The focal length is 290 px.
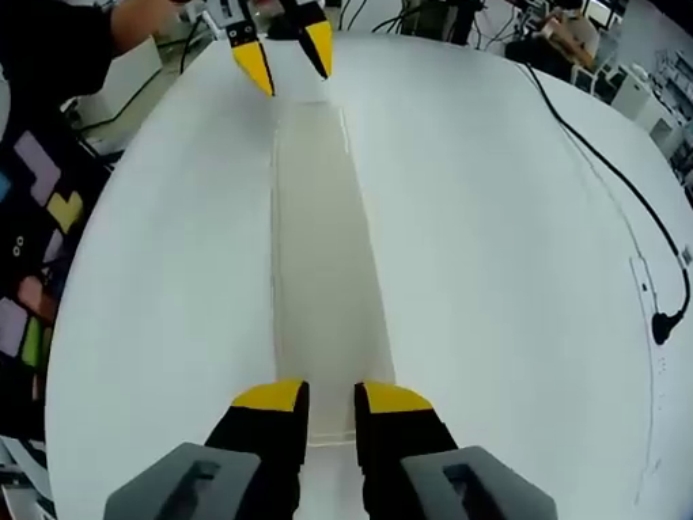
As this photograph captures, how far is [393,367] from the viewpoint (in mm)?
153

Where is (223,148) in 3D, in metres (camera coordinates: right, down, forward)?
(-0.111, -0.102, 0.231)

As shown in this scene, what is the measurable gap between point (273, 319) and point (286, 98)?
0.24 m

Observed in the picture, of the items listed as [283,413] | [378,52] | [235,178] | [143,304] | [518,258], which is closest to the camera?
[283,413]

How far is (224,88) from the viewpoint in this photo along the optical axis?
28.2 centimetres

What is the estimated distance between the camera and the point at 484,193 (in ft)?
0.72

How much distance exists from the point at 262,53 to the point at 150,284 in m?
0.19

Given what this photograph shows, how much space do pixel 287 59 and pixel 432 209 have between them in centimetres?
30.2

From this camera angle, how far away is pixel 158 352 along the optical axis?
150 mm

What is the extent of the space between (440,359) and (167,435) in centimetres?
17.5

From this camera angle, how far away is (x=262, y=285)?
17.5 centimetres

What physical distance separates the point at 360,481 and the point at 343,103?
1.044 ft

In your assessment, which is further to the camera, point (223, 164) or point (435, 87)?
point (435, 87)

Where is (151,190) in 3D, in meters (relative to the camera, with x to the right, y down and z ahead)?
(-0.173, -0.061, 0.207)

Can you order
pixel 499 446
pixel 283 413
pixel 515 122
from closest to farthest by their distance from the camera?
pixel 283 413, pixel 499 446, pixel 515 122

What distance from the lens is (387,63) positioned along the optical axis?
32.1cm

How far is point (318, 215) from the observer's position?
0.20 meters

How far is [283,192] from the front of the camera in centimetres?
20.6

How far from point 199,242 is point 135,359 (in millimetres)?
97

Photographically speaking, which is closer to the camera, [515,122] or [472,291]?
[472,291]

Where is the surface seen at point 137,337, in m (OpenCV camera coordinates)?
(-0.140, 0.054, 0.152)

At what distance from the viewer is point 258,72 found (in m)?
0.17

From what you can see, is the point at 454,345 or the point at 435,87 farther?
the point at 435,87
